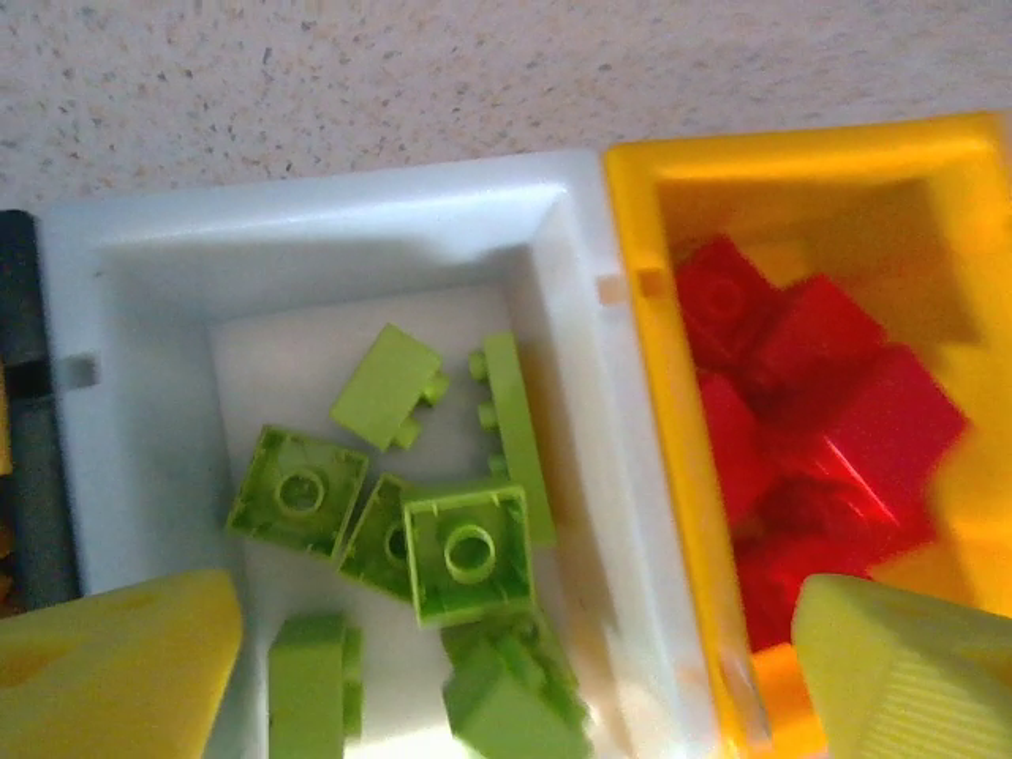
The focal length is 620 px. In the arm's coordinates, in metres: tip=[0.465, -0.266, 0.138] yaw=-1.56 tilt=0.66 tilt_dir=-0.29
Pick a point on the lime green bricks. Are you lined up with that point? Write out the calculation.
Lime green bricks: pixel (468, 554)
Spot straight below the gripper: (456, 550)
Offset right in the picture ≈ 0.004 m
Offset up in the picture ≈ -0.001 m
Picture right, in the arm's axes = (cos(yaw), sin(yaw)) = (cos(-1.56), sin(-1.56)) = (0.011, -1.000)
Picture up, in the arm's axes = (-sin(yaw), cos(yaw)) = (1.000, 0.011)
Move = offset right · picture right + offset up · picture up = 0.004 · (0.011, -1.000) + (-0.001) · (1.000, 0.011) = (-0.001, -0.004) m
Target = tip + move = (0.465, -0.266) + (-0.001, -0.004) = (0.464, -0.270) m
Distance to move = √((-0.001)² + (-0.004)²) = 0.004 m
Lined up (within 0.02 m)? 0.004 < 0.02, so yes
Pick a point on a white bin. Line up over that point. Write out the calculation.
White bin: pixel (317, 220)
Spot straight below the gripper: (456, 550)
Offset right in the picture ≈ -0.035 m
Offset up in the picture ≈ 0.073 m
Picture right, in the arm's axes = (cos(yaw), sin(yaw)) = (cos(-1.56), sin(-1.56)) = (0.011, -1.000)
Picture up, in the arm's axes = (-sin(yaw), cos(yaw)) = (1.000, 0.011)
Move = offset right · picture right + offset up · picture up = -0.035 · (0.011, -1.000) + 0.073 · (1.000, 0.011) = (0.073, 0.036) m
Target = tip + move = (0.465, -0.266) + (0.073, 0.036) = (0.538, -0.230) m
Distance to move = √(0.073² + 0.036²) = 0.081 m
Lined up already (within 0.02 m)? 0.081 ≥ 0.02, so no
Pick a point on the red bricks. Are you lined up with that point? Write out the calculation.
Red bricks: pixel (824, 413)
Spot straight below the gripper: (456, 550)
Offset right in the picture ≈ 0.098 m
Offset up in the picture ≈ 0.037 m
Picture right, in the arm's axes = (cos(yaw), sin(yaw)) = (cos(-1.56), sin(-1.56)) = (0.011, -1.000)
Picture up, in the arm's axes = (-sin(yaw), cos(yaw)) = (1.000, 0.011)
Move = offset right · picture right + offset up · picture up = 0.098 · (0.011, -1.000) + 0.037 · (1.000, 0.011) = (0.038, -0.098) m
Target = tip + move = (0.465, -0.266) + (0.038, -0.098) = (0.503, -0.364) m
Distance to move = √(0.038² + (-0.098)²) = 0.105 m
Lined up (within 0.02 m)? 0.105 ≥ 0.02, so no
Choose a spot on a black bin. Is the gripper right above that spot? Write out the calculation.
Black bin: pixel (26, 396)
Spot straight below the gripper: (456, 550)
Offset right in the picture ≈ -0.088 m
Offset up in the picture ≈ 0.034 m
Picture right, in the arm's axes = (cos(yaw), sin(yaw)) = (cos(-1.56), sin(-1.56)) = (0.011, -1.000)
Picture up, in the arm's axes = (-sin(yaw), cos(yaw)) = (1.000, 0.011)
Move = offset right · picture right + offset up · picture up = -0.088 · (0.011, -1.000) + 0.034 · (1.000, 0.011) = (0.033, 0.088) m
Target = tip + move = (0.465, -0.266) + (0.033, 0.088) = (0.498, -0.178) m
Distance to move = √(0.033² + 0.088²) = 0.094 m
Lined up (within 0.02 m)? 0.094 ≥ 0.02, so no
